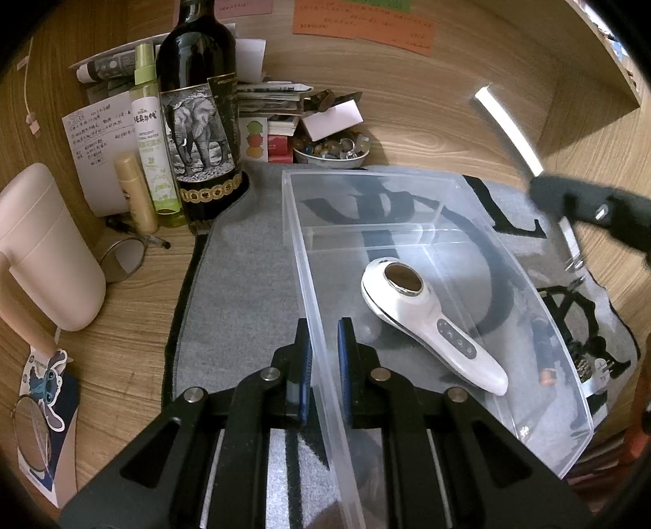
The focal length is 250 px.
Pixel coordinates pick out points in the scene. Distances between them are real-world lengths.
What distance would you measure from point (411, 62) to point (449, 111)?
0.366 ft

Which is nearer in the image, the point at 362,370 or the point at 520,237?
the point at 362,370

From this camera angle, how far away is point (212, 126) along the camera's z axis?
0.163 m

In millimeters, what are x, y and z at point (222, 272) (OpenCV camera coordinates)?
(-89, 8, 204)

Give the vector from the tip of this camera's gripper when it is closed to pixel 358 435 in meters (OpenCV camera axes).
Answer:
(0.021, 0.074, 0.001)

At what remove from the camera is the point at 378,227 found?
0.236 m

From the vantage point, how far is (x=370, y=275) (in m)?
0.172

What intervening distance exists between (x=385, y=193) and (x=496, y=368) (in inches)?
6.74

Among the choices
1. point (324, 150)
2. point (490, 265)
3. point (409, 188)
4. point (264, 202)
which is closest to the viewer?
point (490, 265)

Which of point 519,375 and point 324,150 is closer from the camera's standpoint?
point 519,375

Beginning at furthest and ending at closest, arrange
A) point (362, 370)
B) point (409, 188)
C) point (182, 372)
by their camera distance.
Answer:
point (409, 188) > point (182, 372) > point (362, 370)

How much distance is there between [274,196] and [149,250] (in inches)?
6.16

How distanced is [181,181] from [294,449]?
0.749ft

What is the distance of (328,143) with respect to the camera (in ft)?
0.964

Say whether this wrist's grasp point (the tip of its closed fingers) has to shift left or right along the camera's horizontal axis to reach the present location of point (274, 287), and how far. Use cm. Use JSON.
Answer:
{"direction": "left", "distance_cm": 4.3}

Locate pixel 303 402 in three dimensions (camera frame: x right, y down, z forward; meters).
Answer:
(-0.007, 0.044, 0.070)

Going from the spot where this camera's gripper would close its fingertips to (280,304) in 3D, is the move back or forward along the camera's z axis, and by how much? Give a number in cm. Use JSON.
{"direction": "forward", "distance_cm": 6.2}

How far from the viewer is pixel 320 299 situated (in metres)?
0.198

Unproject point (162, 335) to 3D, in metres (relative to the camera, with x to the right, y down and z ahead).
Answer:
(-0.136, 0.060, 0.169)

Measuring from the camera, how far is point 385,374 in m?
0.077

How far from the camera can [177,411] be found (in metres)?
0.055

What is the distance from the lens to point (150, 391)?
0.137 meters

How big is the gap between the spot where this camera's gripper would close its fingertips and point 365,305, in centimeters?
7.4

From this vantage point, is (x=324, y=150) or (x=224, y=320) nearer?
(x=224, y=320)

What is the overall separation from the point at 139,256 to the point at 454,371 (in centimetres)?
31.9

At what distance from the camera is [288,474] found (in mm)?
108

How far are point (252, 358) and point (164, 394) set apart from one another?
78 millimetres
